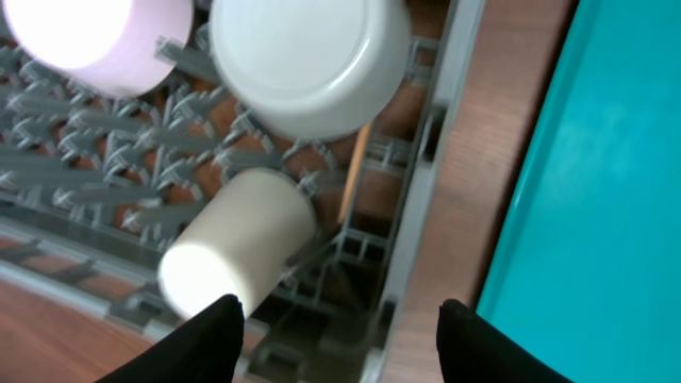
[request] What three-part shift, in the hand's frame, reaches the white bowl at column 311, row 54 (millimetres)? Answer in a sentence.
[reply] It's 15 millimetres left, 58 millimetres up and 116 millimetres forward.
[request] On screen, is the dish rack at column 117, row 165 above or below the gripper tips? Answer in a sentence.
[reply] In the camera image, the dish rack at column 117, row 165 is above the gripper tips.
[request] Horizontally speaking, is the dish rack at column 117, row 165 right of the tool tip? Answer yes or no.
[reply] No.
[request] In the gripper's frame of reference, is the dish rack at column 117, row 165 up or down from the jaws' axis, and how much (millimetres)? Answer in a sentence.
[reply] The gripper's vertical error to the dish rack at column 117, row 165, expressed in its own frame, is 39 millimetres down.
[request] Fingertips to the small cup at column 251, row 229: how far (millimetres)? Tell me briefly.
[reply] Close to 126 millimetres.
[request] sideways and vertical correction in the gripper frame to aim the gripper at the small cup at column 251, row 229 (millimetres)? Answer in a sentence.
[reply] To line the gripper up with the small cup at column 251, row 229 in its own frame, it should move 54 millimetres left and 39 millimetres down.
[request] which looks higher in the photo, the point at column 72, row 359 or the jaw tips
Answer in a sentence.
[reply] In the photo, the jaw tips appear higher than the point at column 72, row 359.
